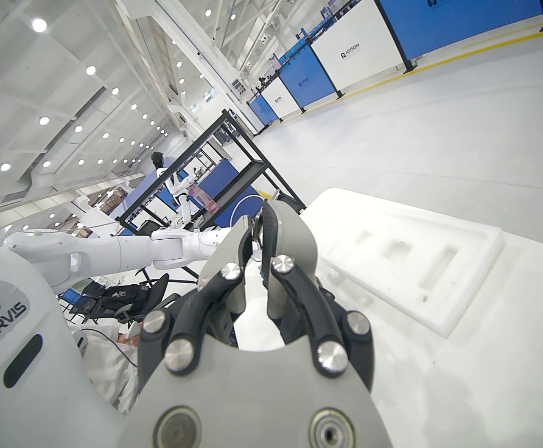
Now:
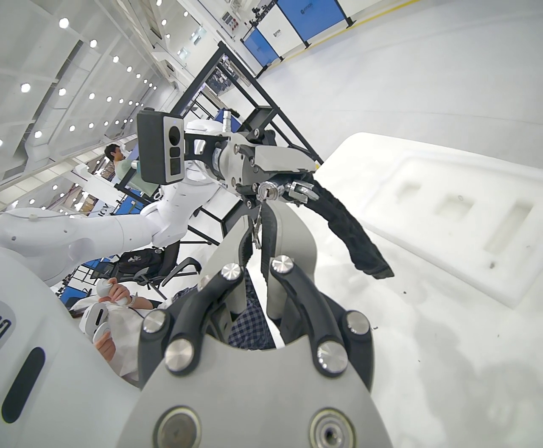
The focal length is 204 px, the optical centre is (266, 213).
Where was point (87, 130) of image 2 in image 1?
[95, 165]
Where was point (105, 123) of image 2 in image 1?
[114, 160]
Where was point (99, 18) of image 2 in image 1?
[123, 71]
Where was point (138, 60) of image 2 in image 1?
[154, 110]
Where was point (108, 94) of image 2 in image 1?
[122, 135]
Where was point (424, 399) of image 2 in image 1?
hidden
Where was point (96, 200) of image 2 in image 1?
[90, 232]
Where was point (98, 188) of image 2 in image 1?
[95, 220]
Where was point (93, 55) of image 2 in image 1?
[113, 101]
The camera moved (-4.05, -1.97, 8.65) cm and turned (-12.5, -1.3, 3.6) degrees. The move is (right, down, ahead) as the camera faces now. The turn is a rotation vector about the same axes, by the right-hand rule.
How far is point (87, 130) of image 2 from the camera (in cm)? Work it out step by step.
Match in image 1: (95, 165)
Lens distortion: too large to triangulate
Estimated depth ≈ 539.7 cm
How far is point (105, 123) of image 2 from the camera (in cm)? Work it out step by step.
Match in image 1: (114, 160)
Lens distortion: too large to triangulate
Estimated depth ≈ 558.6 cm
